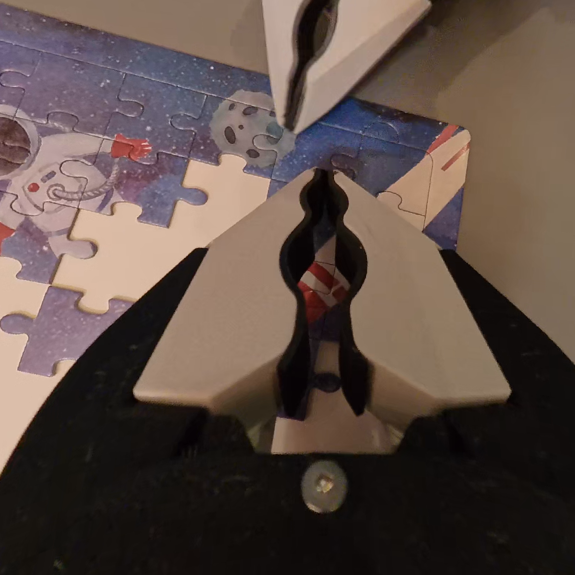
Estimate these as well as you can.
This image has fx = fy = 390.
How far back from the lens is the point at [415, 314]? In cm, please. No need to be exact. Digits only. 8
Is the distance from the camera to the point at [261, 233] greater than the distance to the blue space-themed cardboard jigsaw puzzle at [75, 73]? No
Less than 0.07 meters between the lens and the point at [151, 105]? No
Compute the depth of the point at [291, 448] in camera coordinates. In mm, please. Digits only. 145
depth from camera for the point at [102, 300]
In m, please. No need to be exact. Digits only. 0.15
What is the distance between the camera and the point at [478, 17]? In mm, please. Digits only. 153
